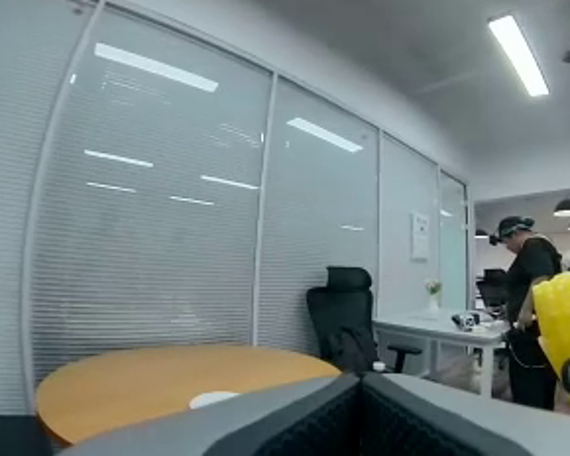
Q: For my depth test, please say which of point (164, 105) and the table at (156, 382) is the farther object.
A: point (164, 105)
